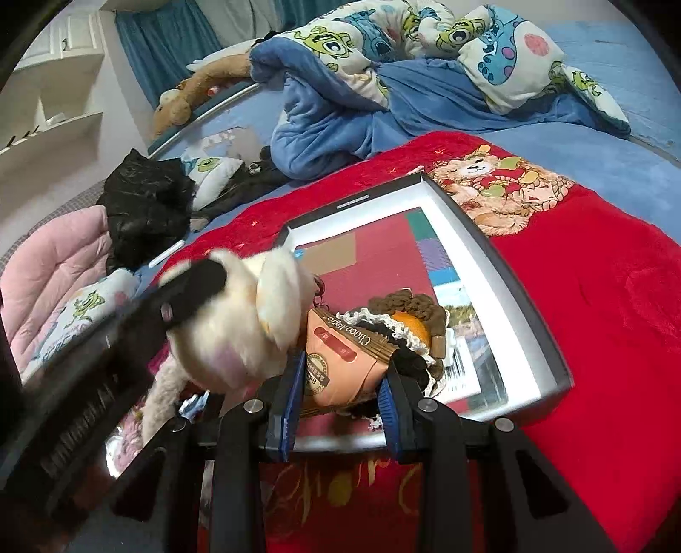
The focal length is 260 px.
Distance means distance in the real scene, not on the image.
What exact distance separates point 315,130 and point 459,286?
700mm

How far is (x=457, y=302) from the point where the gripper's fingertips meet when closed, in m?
0.098

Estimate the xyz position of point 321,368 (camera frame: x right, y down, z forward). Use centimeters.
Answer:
(-0.7, 3.3, 10.4)

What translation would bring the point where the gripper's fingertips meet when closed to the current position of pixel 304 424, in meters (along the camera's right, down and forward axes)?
(-0.024, 0.052, 0.025)

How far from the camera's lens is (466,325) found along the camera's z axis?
15.6 cm

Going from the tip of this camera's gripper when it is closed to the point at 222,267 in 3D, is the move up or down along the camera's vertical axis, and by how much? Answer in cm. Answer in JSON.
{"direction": "up", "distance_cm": 4.7}

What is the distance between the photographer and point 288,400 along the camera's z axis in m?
0.083

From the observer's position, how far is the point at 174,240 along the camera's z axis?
852 mm

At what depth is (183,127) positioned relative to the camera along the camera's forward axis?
38.12 inches

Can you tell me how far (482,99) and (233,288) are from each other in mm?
859

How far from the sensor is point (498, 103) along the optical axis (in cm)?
51.2

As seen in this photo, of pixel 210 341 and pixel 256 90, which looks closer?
pixel 210 341

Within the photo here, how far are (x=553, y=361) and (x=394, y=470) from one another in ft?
0.325

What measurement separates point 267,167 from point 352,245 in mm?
844

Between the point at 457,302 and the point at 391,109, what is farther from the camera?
the point at 391,109

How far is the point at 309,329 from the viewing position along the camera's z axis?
12.1cm

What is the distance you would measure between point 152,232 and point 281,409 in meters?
0.990

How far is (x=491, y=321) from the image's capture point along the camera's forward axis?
15.0 cm

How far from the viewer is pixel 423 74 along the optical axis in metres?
0.571

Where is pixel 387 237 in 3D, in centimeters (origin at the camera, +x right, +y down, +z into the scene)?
(5.4, -5.7, 28.5)

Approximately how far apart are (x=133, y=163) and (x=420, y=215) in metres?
1.402

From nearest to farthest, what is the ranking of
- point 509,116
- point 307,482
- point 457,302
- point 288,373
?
point 288,373 → point 307,482 → point 457,302 → point 509,116

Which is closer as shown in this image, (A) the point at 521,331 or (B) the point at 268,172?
(A) the point at 521,331

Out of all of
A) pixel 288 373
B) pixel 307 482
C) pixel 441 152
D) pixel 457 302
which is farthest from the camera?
pixel 441 152

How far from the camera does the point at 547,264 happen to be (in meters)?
0.165

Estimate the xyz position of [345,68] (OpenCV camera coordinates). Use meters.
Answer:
(0.018, -0.622, 0.546)

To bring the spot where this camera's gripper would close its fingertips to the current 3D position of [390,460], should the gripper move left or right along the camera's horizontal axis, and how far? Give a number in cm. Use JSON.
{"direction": "right", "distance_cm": 2.7}
